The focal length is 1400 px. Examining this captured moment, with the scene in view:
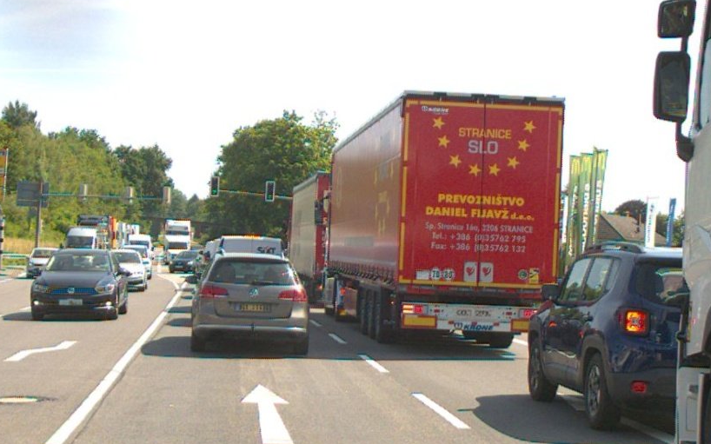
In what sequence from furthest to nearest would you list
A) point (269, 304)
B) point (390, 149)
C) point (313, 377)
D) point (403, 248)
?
point (390, 149) > point (403, 248) > point (269, 304) > point (313, 377)

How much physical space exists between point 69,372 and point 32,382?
1.38 metres

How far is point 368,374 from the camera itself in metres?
17.7

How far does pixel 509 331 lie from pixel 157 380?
10200mm

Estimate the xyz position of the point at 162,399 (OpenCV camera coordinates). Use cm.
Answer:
(-194, 170, 1405)

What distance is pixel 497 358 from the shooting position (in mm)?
21295

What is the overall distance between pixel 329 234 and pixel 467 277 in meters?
13.9

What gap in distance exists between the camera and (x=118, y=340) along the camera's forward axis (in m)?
22.5

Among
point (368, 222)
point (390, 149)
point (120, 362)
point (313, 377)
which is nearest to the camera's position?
point (313, 377)

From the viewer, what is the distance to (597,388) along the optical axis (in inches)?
506

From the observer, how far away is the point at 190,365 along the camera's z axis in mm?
17942

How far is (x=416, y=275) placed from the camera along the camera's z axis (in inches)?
872

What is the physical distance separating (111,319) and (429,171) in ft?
32.6

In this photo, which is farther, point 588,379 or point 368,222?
point 368,222

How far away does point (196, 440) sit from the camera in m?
11.0

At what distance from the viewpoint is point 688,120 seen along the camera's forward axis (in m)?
8.73

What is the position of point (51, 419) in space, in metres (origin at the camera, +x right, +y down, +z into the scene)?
(-2.67, 1.66, 12.24)

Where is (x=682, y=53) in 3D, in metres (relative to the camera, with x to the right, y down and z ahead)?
(2.01, -0.99, 8.73)

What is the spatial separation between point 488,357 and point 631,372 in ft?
29.3

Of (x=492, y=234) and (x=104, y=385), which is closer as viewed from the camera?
(x=104, y=385)

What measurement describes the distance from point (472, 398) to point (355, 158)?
1576 centimetres

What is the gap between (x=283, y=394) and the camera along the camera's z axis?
14.7 m

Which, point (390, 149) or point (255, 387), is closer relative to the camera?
point (255, 387)
